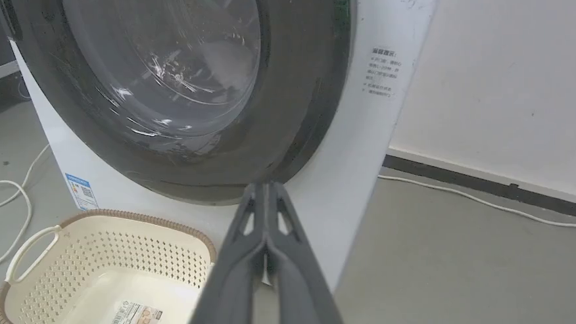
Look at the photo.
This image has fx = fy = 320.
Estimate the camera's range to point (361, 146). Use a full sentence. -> The estimated depth of point (361, 146) from the camera is 38.7 cm.
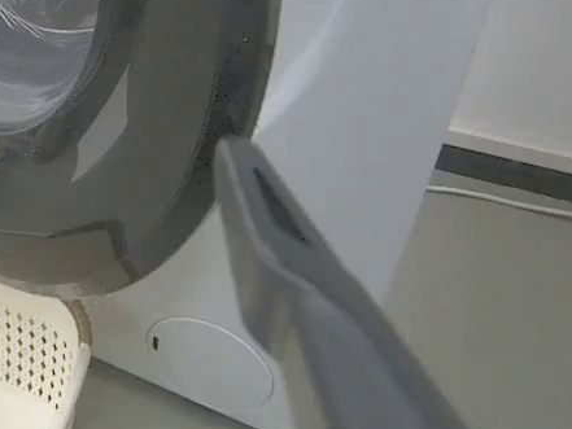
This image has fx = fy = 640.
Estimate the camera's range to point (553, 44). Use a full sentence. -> The estimated depth of point (553, 44) from the camera is 90.7 cm.
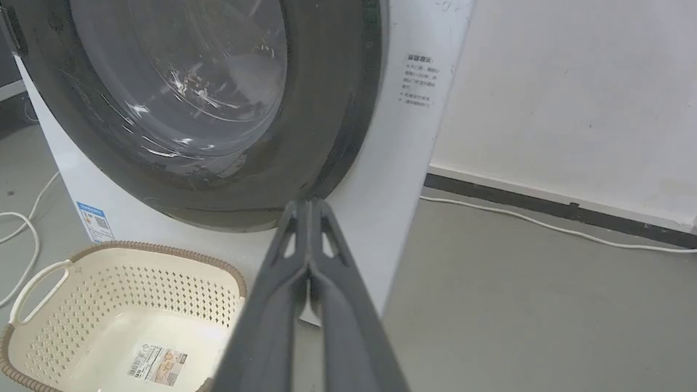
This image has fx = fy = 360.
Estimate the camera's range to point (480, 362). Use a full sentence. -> The estimated depth of point (480, 362) from the camera is 64.8 cm.
